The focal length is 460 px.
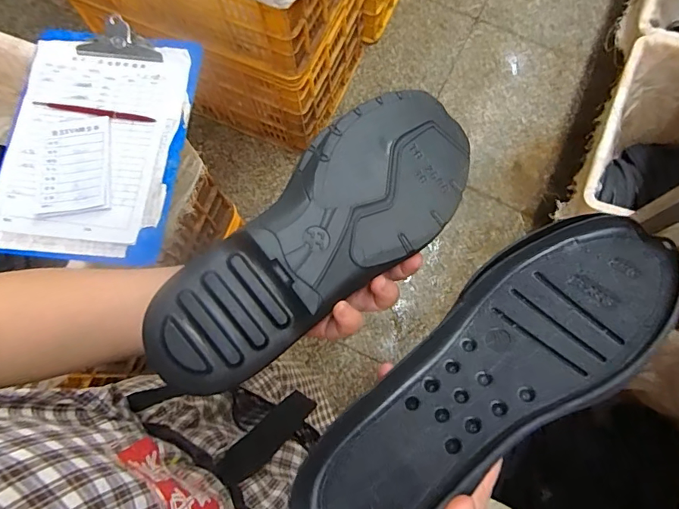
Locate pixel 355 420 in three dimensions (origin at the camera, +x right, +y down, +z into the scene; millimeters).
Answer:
(10, 100, 278)

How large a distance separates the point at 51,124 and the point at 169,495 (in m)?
0.550

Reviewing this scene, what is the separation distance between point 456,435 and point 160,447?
19.0cm

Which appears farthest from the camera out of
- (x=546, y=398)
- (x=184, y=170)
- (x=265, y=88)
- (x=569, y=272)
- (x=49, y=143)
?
(x=265, y=88)

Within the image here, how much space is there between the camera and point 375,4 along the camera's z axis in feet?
4.798

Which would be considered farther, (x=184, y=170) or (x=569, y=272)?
(x=184, y=170)

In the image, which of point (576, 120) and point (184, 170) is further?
point (576, 120)

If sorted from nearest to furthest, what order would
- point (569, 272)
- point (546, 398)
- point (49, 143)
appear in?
point (546, 398), point (569, 272), point (49, 143)

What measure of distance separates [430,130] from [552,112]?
1.428 m

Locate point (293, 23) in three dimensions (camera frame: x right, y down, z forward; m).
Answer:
(-0.095, -0.483, 0.973)

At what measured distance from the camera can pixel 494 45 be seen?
63.25 inches

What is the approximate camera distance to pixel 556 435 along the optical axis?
3.592 ft

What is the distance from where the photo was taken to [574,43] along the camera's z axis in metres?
1.616

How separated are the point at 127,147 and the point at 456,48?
1.346 m

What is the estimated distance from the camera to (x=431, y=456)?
25.7cm

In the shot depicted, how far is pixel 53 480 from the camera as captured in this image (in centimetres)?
20.7

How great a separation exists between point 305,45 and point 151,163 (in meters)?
0.607

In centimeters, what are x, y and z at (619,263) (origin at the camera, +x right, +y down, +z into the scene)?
(17.5, 0.5, 28.1)

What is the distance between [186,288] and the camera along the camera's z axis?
0.281m

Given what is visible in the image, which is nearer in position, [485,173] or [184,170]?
[184,170]

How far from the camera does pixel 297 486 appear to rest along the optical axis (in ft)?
0.856

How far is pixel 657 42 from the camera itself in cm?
101.8

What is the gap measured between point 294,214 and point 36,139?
505 millimetres
